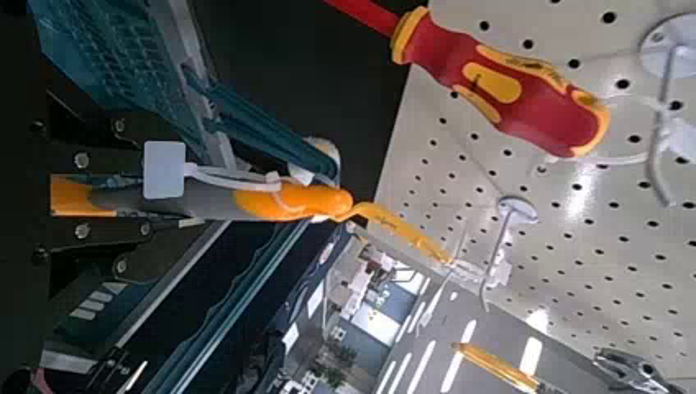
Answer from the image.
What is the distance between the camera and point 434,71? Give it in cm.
16 cm
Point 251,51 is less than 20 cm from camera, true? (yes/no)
No
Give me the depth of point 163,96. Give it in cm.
28 cm
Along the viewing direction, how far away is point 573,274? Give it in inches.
14 in
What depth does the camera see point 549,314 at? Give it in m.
0.44 m
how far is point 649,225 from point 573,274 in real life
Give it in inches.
4 in
